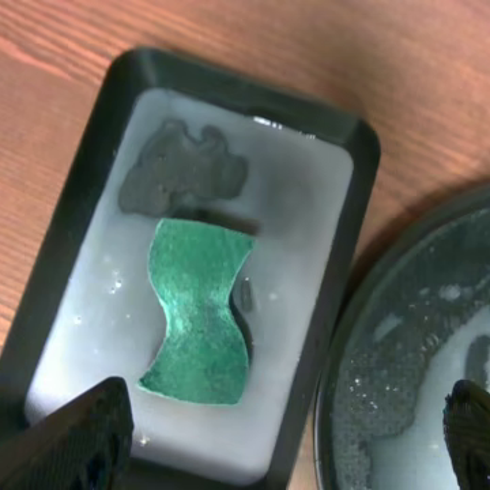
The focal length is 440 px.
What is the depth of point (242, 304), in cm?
31.1
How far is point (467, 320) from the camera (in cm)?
32.6
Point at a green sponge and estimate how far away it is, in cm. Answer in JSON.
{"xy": [199, 252], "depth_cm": 28.4}
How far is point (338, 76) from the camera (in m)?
0.341
